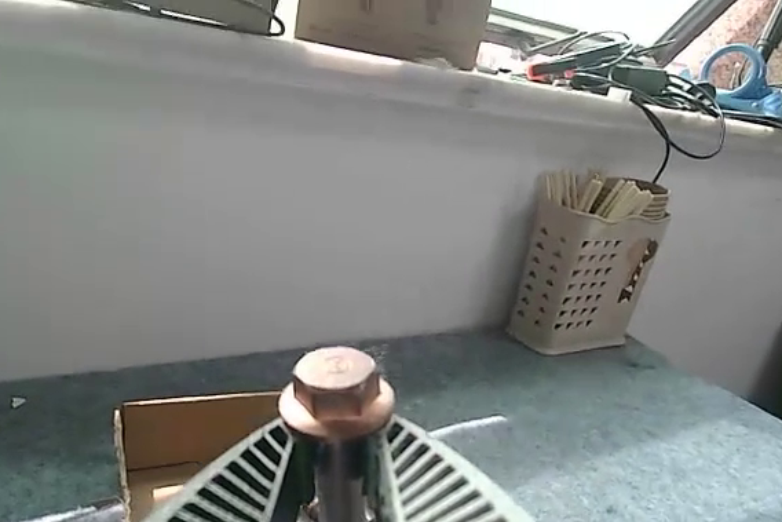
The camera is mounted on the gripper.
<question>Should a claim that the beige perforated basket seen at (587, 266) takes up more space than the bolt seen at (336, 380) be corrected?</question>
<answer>no</answer>
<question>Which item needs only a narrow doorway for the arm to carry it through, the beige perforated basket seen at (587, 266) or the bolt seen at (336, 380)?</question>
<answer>the bolt</answer>
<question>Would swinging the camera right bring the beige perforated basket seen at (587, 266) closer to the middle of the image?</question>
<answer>yes</answer>
